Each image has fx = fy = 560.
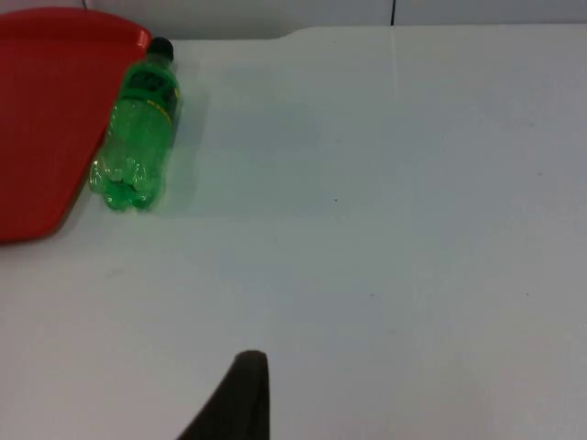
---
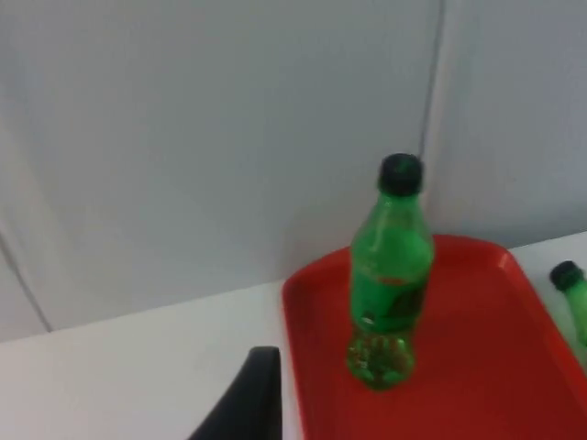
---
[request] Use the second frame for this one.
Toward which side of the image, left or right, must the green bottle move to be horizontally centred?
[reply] Left
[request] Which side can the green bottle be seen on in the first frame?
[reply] Left
